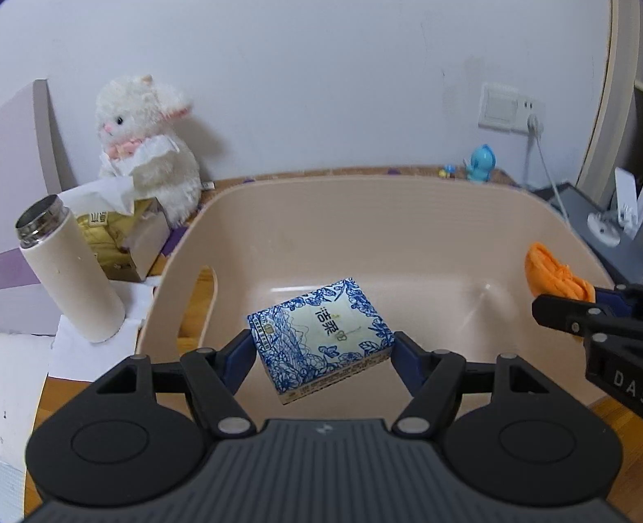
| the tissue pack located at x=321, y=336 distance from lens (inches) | 5.7 |
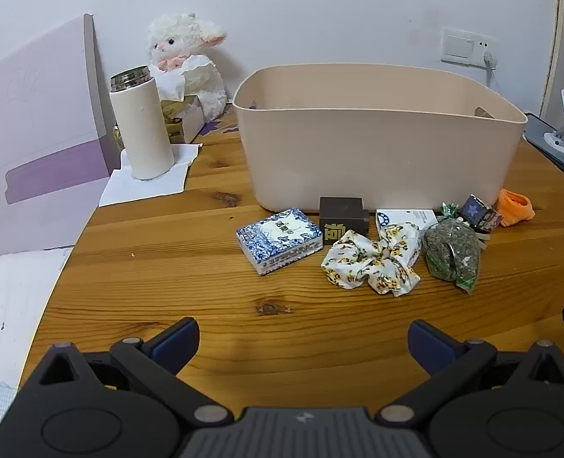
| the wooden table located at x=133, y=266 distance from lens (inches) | 11.8 |
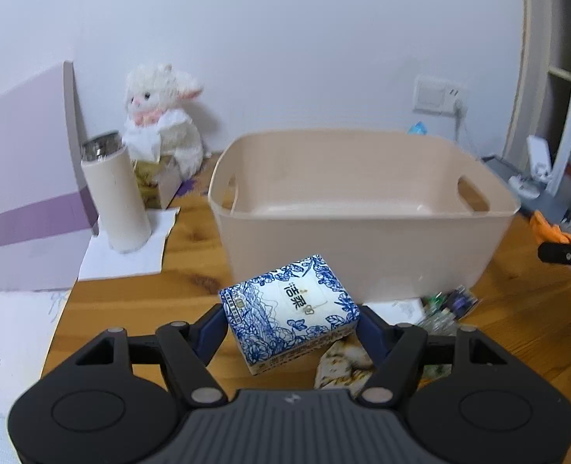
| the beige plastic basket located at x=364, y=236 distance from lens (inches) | 8.6 |
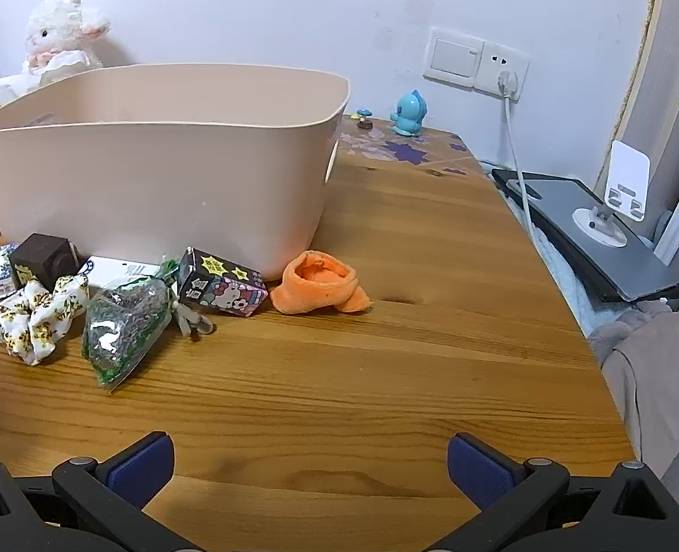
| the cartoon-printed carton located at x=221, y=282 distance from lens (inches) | 9.9 |
